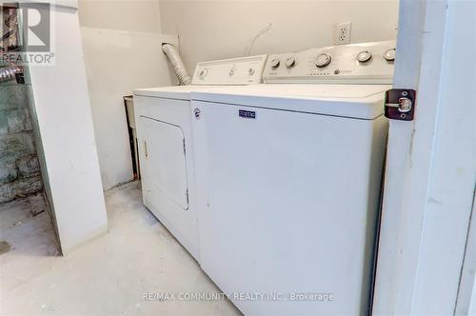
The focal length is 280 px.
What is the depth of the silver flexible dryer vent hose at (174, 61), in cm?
255.1
